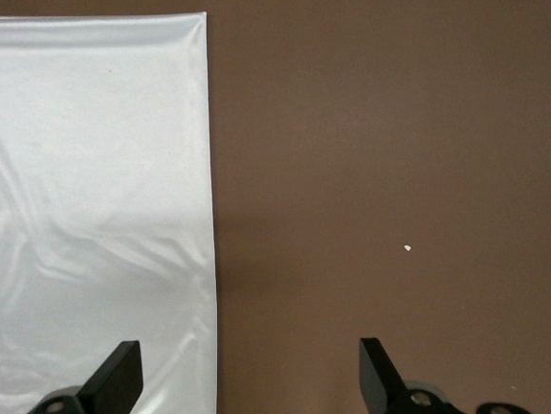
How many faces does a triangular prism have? A triangular prism has five faces.
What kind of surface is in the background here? It is a plain, smooth brown surface, probably a tabletop.
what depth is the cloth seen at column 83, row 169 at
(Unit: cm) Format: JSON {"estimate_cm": 58.0}
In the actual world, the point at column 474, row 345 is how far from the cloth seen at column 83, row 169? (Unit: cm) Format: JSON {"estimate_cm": 69.2}
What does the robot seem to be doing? Possibly handling or folding a cloth
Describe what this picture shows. A shiny, pale silvery-white sheet of fabric lies on the left side of a plain brown surface, with two black gripper fingers reaching in from the bottom edge and a tiny white speck on the right.
